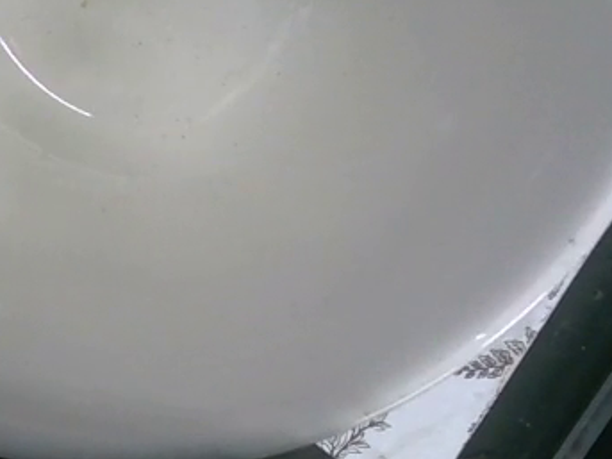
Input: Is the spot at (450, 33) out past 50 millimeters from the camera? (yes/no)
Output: yes
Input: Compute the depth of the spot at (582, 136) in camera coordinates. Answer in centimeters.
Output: 10.5 centimeters from the camera.
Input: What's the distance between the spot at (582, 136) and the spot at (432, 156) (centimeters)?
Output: 2.0 centimeters
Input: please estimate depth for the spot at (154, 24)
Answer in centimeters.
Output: 13.9 centimeters.
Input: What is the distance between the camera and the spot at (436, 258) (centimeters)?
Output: Its depth is about 10.8 centimeters.
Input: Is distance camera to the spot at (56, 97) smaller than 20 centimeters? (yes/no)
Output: yes
